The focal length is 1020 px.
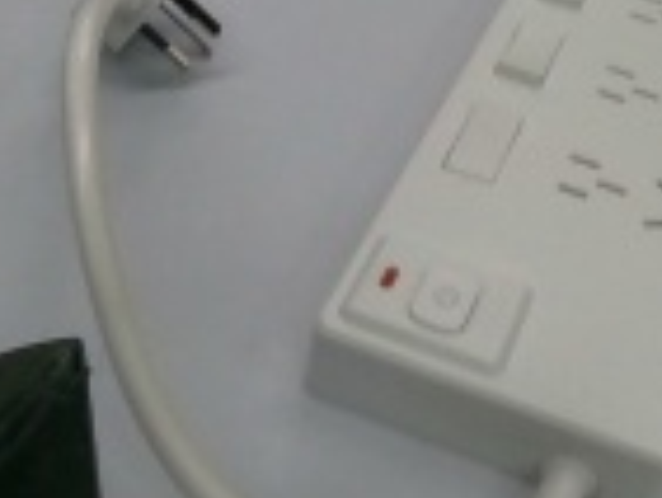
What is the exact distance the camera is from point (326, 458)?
0.755ft

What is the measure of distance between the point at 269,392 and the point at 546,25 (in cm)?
14.5

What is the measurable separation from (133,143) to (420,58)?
0.098 metres

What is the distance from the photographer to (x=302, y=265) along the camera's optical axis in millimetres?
269

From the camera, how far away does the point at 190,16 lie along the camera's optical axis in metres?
0.305

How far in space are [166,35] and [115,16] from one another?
0.024m

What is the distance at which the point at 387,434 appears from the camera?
0.236 metres

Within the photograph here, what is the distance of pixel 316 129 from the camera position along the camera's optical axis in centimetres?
30.6

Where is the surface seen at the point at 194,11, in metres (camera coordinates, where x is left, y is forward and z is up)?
(0.039, 0.305, 0.068)

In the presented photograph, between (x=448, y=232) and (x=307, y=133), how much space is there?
0.243ft

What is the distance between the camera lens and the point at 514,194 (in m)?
0.258

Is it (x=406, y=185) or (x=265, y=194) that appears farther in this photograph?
(x=265, y=194)

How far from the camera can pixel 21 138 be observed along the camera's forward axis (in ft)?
0.963

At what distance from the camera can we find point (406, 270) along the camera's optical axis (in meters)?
0.235

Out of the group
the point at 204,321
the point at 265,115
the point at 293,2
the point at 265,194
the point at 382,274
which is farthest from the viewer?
the point at 293,2

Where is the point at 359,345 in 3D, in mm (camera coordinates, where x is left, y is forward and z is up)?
(-6, 223, -21)

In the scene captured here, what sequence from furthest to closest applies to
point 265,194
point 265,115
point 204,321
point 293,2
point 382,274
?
1. point 293,2
2. point 265,115
3. point 265,194
4. point 204,321
5. point 382,274

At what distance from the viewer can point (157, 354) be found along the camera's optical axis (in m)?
0.247

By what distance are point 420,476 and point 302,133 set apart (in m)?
0.118

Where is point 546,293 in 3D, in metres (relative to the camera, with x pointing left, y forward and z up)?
(-0.051, 0.236, -0.011)

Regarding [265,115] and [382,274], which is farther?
[265,115]

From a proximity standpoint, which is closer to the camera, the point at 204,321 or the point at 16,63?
the point at 204,321

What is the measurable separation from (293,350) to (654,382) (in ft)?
0.284
